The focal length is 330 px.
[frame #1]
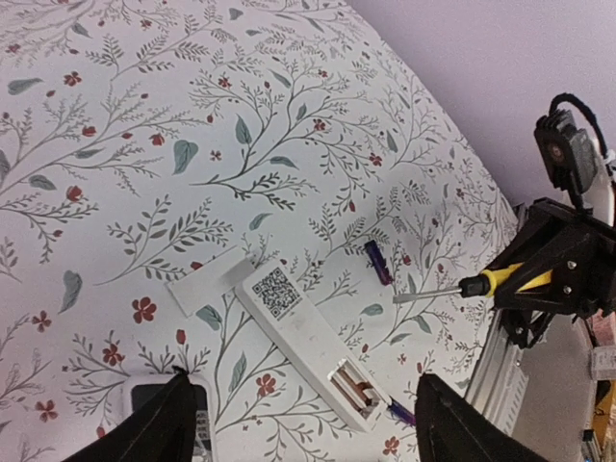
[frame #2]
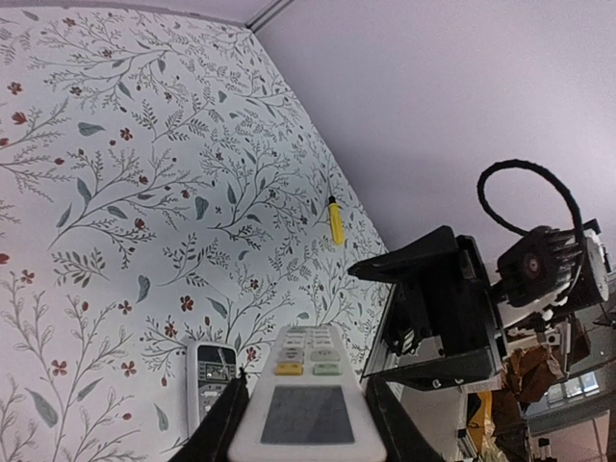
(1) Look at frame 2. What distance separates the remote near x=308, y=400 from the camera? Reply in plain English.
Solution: Along the camera's viewing axis, the remote near x=308, y=400 is 8.5 cm out.
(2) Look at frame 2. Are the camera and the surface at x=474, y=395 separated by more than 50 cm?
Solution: Yes
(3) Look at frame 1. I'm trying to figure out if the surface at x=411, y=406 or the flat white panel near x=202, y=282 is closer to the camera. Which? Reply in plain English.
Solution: Between the surface at x=411, y=406 and the flat white panel near x=202, y=282, the one closer to the camera is the flat white panel near x=202, y=282.
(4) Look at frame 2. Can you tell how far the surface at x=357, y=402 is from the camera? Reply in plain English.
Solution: The surface at x=357, y=402 appears at a camera distance of 8.3 cm.
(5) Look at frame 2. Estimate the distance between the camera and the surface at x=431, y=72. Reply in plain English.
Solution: The distance between the lens and the surface at x=431, y=72 is 65.2 cm.
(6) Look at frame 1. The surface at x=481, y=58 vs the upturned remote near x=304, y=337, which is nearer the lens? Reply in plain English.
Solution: Of the surface at x=481, y=58 and the upturned remote near x=304, y=337, the lower depth value goes to the upturned remote near x=304, y=337.
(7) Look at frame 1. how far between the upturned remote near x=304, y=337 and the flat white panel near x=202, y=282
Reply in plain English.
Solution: The vector from the upturned remote near x=304, y=337 to the flat white panel near x=202, y=282 has a length of 7.7 cm.
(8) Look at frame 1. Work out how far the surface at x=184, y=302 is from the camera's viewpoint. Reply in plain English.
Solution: Seen from the camera, the surface at x=184, y=302 lies at a depth of 20.0 cm.
